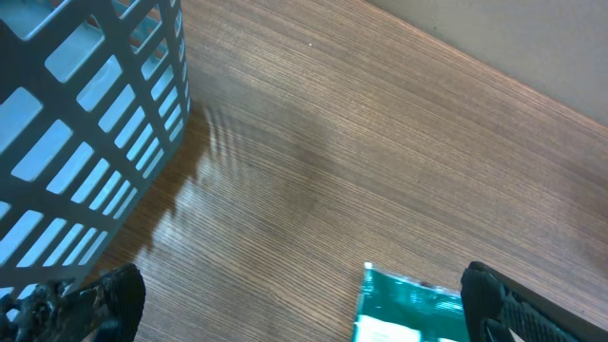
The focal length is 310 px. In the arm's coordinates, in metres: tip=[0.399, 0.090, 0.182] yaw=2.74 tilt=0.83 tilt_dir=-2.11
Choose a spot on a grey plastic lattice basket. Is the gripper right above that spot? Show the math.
Grey plastic lattice basket: pixel (96, 101)
Going straight down, the gripper lands at: (270, 287)
Gap right in the picture ≈ -0.094 m
Gap up in the picture ≈ 0.080 m
Picture right, in the arm's axes = (cos(yaw), sin(yaw)) = (cos(2.74), sin(2.74)) = (-0.920, 0.391)
Picture up, in the arm's axes = (-sin(yaw), cos(yaw)) = (-0.391, -0.920)
Move = gap right × picture right + gap up × picture up = -0.094 × (-0.920, 0.391) + 0.080 × (-0.391, -0.920) = (0.055, -0.110) m
Goal = tip + move = (0.399, 0.090) + (0.055, -0.110) = (0.454, -0.020) m
Length of the move = √(0.055² + (-0.110)²) = 0.123 m
Lined up (within 0.02 m)? 0.123 ≥ 0.02, so no
